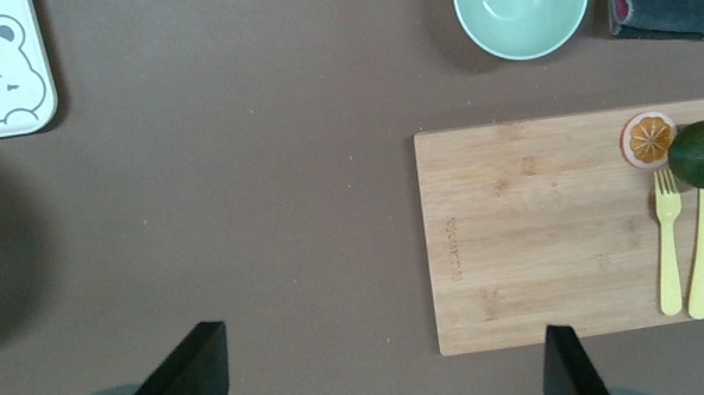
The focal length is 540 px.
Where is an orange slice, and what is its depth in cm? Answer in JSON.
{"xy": [648, 136], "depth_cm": 53.4}
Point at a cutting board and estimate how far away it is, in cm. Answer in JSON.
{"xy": [542, 229], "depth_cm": 54.8}
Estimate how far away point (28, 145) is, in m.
0.524
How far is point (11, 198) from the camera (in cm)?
53.1
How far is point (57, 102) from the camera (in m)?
0.518
